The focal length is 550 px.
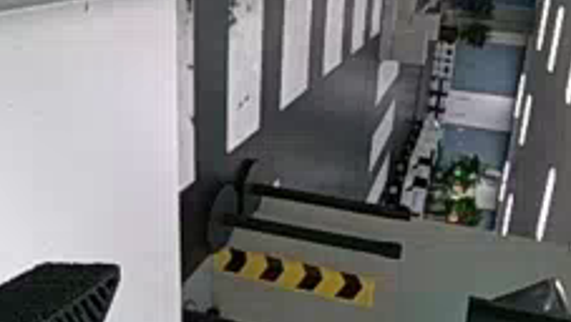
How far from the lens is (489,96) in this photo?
1424.3cm

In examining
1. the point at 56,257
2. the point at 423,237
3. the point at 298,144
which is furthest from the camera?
the point at 298,144

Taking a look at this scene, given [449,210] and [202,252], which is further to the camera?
[449,210]

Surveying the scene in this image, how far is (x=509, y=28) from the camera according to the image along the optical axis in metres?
13.59

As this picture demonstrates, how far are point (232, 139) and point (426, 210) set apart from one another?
8.50 m

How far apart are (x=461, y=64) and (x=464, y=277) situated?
12.66 metres

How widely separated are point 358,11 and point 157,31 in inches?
183.33

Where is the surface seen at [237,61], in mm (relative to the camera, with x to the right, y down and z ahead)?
(-225, -479, 2605)

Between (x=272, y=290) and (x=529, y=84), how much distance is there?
37.722ft

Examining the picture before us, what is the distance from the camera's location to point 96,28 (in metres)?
0.47

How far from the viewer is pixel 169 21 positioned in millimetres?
571

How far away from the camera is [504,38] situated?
13.72 metres

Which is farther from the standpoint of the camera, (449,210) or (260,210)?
(449,210)

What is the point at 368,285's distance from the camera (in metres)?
2.53

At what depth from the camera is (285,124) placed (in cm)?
348.6

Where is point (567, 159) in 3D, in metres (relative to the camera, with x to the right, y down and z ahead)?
(4.047, -0.012, 7.574)

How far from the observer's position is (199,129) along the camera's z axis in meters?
2.37

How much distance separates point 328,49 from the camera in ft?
13.60

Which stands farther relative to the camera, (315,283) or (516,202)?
(516,202)

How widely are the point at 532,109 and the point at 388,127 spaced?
4570 millimetres

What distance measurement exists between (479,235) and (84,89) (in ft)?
9.53

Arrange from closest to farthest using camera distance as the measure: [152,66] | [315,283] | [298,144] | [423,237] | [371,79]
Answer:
[152,66]
[315,283]
[423,237]
[298,144]
[371,79]

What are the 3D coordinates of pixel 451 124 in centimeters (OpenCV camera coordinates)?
(458.4, -100.8, 1473.1)
